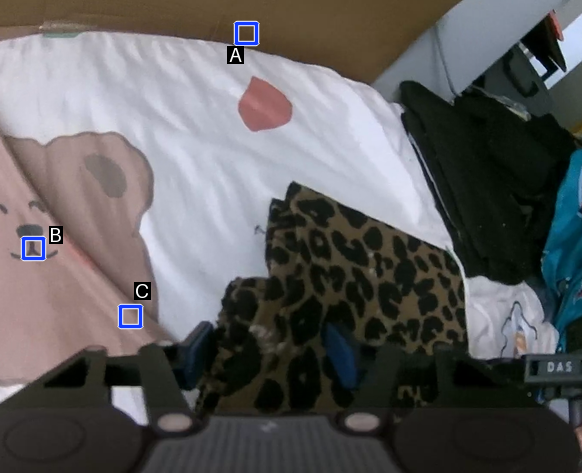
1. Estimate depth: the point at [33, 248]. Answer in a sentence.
As far as I can tell, the point at [33, 248] is 128 mm from the camera.
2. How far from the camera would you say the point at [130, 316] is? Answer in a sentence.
From the viewpoint of this photo, the point at [130, 316] is 139 mm away.
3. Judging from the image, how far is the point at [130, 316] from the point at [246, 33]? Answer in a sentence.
Between the point at [130, 316] and the point at [246, 33], the distance is 313 mm.
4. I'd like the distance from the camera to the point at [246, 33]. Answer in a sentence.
The z-distance from the camera to the point at [246, 33] is 296 mm.
